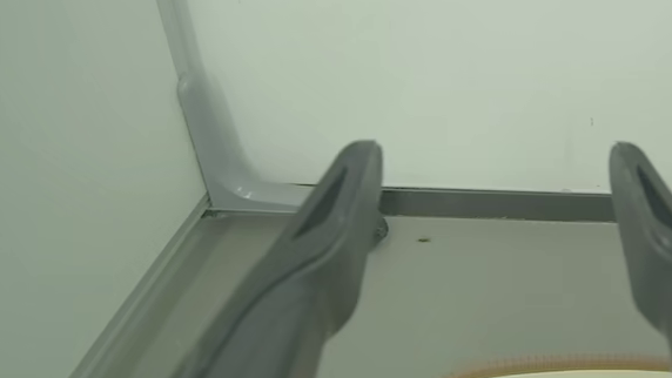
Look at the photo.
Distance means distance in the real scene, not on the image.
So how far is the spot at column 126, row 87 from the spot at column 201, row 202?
I'd say 216 mm.
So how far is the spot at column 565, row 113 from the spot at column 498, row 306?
I'd say 266 mm.
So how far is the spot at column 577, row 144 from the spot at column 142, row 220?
I'd say 540 mm.
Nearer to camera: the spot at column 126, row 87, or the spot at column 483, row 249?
I'd say the spot at column 126, row 87.
